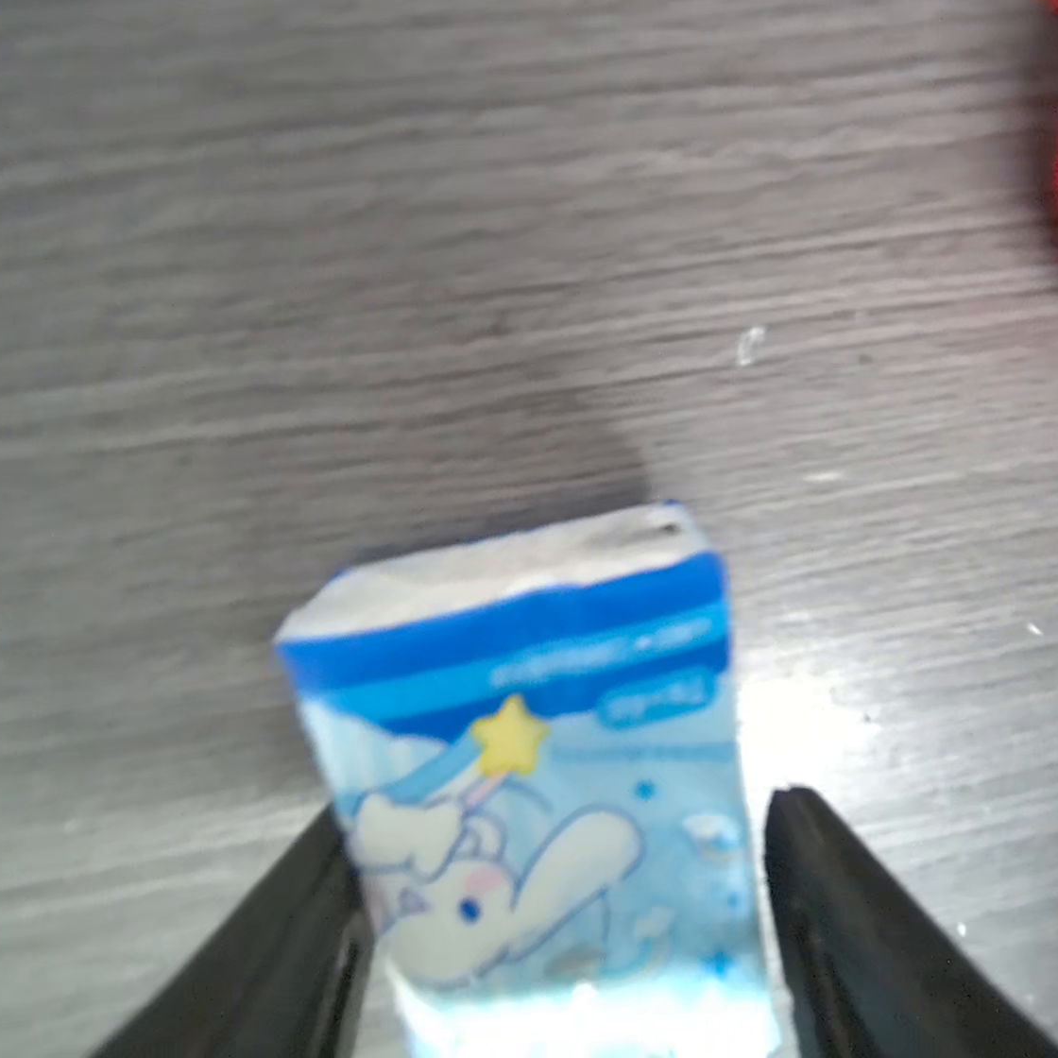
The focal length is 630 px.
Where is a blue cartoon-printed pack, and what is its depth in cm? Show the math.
Pixel: (518, 922)
Edges: (341, 822), (740, 777)
Size in the image = √((740 − 341)² + (822 − 777)²) = 402 px
Real size ≈ 4.8 cm
Distance from the camera = focal length × real size / size in the image = 630 × 4.8 / 402 = 7.5 cm
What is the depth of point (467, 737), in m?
0.074
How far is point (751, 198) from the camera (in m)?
0.090
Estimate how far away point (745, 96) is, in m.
0.087
